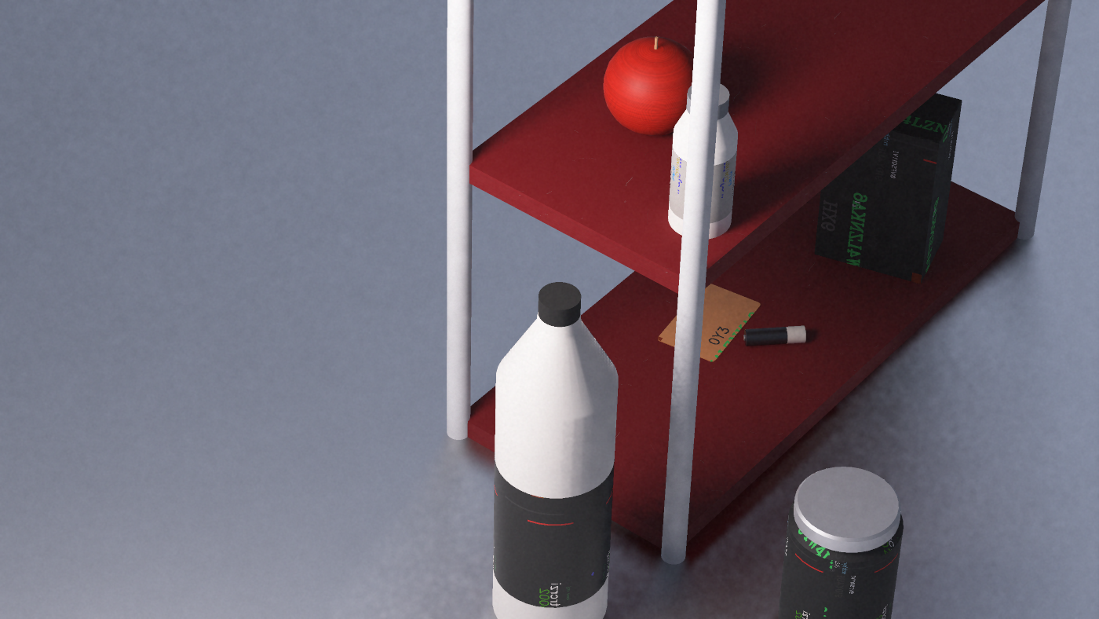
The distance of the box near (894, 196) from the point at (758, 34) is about twenty-two centimetres.
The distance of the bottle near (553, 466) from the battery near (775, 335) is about forty centimetres.
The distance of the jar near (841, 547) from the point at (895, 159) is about forty-four centimetres.
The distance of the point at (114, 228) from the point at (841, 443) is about sixty-six centimetres.
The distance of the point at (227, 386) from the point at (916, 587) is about fifty-nine centimetres.
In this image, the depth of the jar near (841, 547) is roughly two hundred twenty-nine centimetres.
